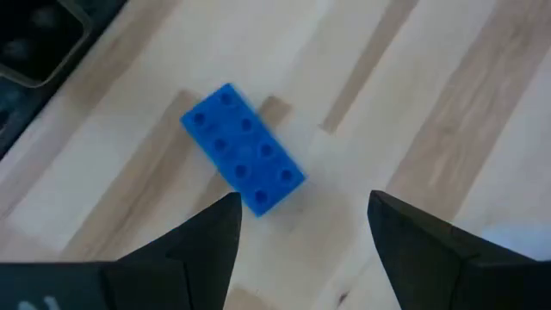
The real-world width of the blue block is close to 0.030 meters.
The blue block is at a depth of 0.132 meters.
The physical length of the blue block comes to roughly 0.060 meters.
